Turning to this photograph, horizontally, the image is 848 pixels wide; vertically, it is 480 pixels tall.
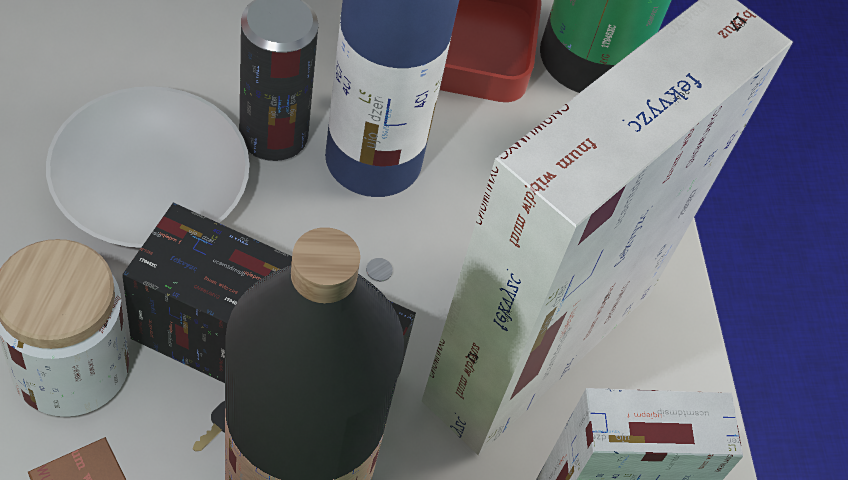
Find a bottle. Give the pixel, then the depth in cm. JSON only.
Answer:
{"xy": [310, 368], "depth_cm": 57.8}

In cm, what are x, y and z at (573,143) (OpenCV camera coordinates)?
(7.6, -4.9, 64.0)

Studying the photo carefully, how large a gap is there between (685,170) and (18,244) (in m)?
0.472

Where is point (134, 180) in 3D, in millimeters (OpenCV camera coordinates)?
(-214, -44, 926)

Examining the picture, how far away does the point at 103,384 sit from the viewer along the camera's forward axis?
80.3 centimetres

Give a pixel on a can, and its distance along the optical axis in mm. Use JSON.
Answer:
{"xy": [276, 77], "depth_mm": 870}

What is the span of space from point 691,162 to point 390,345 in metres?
0.225

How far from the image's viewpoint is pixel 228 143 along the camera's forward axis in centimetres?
93.5

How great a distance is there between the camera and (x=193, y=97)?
94.3 centimetres

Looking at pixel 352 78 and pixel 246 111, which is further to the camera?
pixel 246 111

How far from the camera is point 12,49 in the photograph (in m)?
0.982

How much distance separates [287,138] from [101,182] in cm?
14.0

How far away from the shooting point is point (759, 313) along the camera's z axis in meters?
1.763

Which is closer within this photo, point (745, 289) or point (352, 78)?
point (352, 78)

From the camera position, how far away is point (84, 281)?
2.484 feet

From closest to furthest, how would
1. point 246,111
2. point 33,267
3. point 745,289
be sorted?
1. point 33,267
2. point 246,111
3. point 745,289

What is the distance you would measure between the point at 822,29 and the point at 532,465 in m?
1.464

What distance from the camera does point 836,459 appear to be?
5.424 ft

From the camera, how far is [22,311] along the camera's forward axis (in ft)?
2.431
